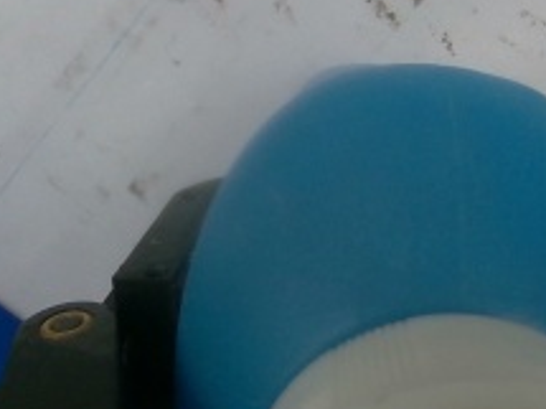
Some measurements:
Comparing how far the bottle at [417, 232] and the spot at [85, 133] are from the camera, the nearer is the bottle at [417, 232].
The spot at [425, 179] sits 7.1 centimetres from the camera.
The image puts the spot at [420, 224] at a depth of 6.8 centimetres.
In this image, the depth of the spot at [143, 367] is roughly 8.1 centimetres.
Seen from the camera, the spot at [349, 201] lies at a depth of 7.1 centimetres.
